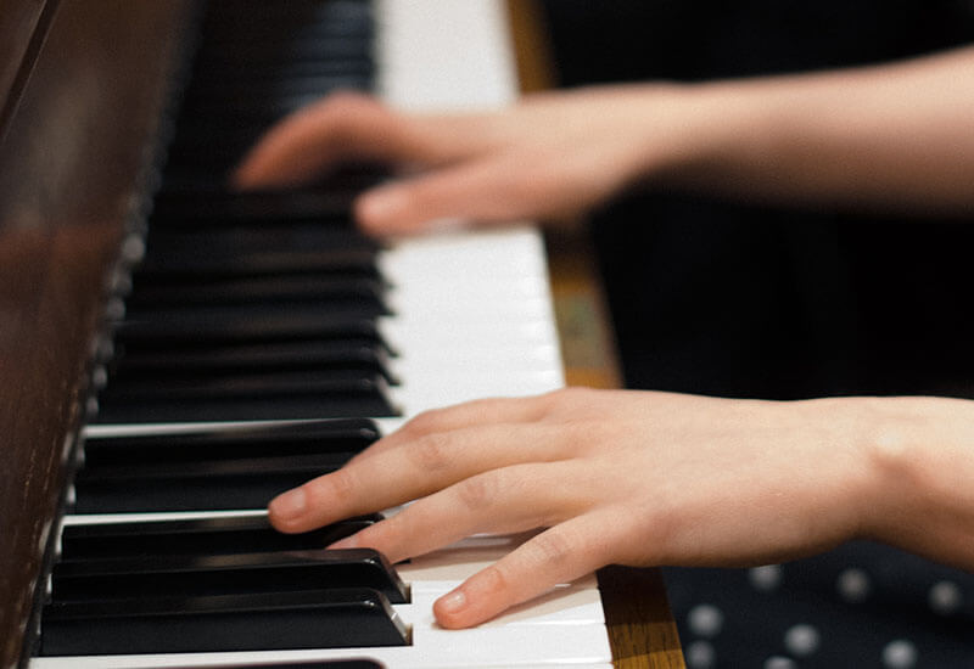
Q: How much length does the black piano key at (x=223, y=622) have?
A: I'd say 9.2 centimetres.
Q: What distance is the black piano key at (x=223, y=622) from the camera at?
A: The camera is 43.3 centimetres from the black piano key at (x=223, y=622).
